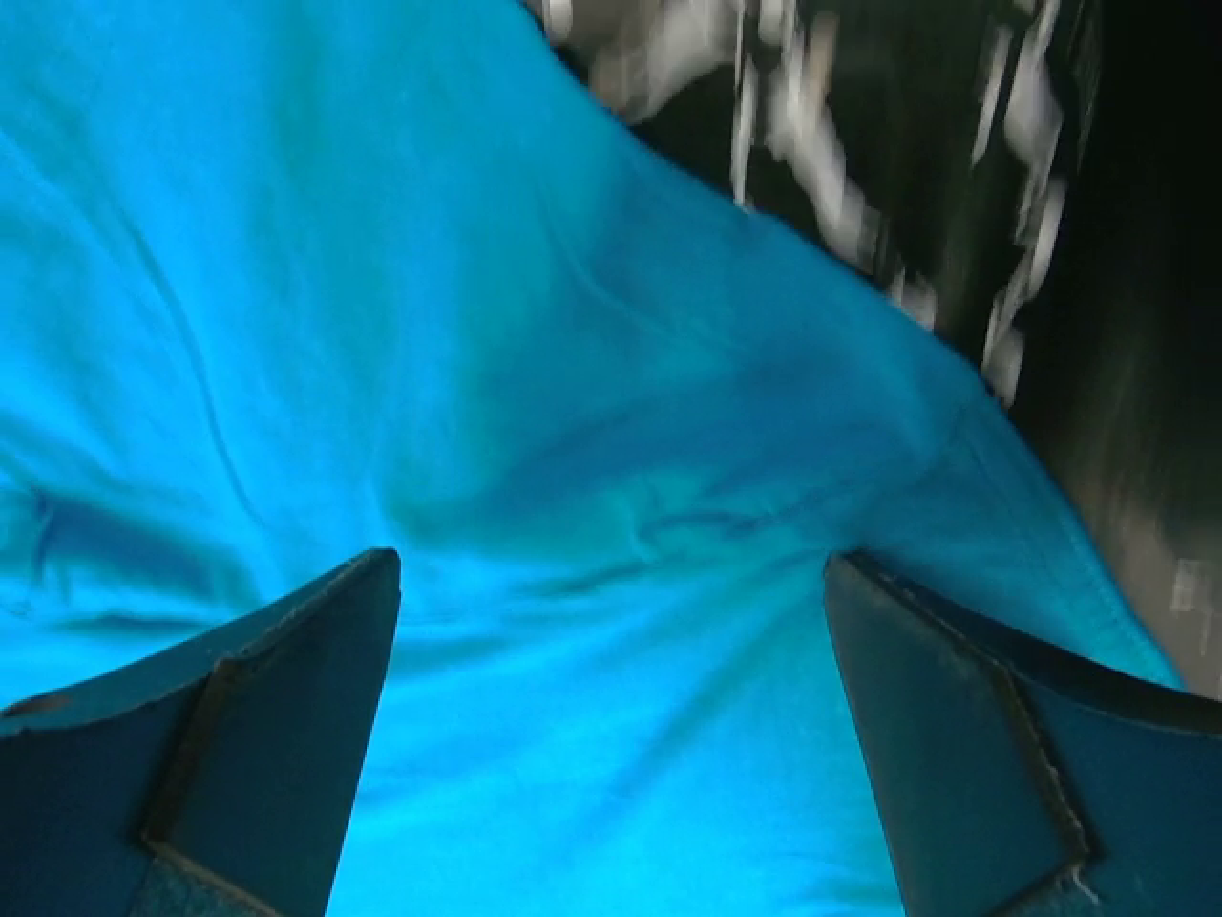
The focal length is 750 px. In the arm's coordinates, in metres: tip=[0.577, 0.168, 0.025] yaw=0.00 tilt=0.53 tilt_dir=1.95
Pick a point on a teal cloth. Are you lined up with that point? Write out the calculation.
Teal cloth: pixel (350, 287)
Spot straight below the gripper: (619, 542)
Offset right in the image ≈ -0.055 m
Offset up in the image ≈ 0.052 m
Image right, in the arm's axes = (cos(yaw), sin(yaw)) = (cos(0.00), sin(0.00)) = (1.000, 0.000)
Image up, in the arm's axes = (-sin(yaw), cos(yaw)) = (0.000, 1.000)
Move = offset right × image right + offset up × image up = -0.055 × (1.000, 0.000) + 0.052 × (0.000, 1.000) = (-0.055, 0.052) m
Goal = tip + move = (0.577, 0.168) + (-0.055, 0.052) = (0.522, 0.220) m
Length of the move = √((-0.055)² + 0.052²) = 0.076 m
Lined up (within 0.02 m)? 0.076 ≥ 0.02, so no
